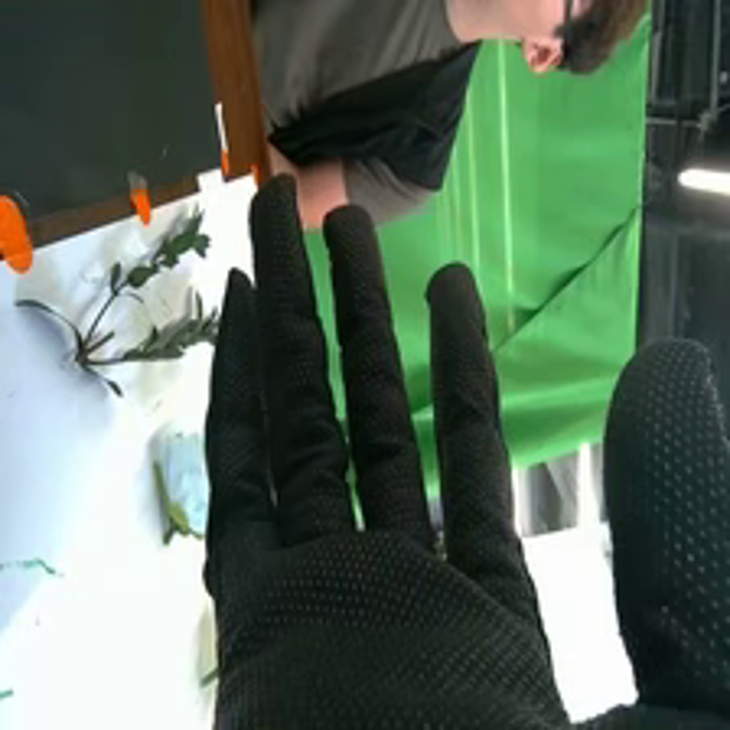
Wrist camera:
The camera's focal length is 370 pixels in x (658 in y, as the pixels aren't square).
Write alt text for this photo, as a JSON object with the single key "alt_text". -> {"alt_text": "A black-gloved hand held open above a white surface with plant cuttings, with a person and a green backdrop behind it."}
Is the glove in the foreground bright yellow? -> No, it's black.
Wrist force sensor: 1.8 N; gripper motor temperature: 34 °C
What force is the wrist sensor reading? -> 1.8 N
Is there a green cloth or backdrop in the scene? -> Yes, there is.
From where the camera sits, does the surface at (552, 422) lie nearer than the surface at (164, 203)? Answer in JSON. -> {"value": false}
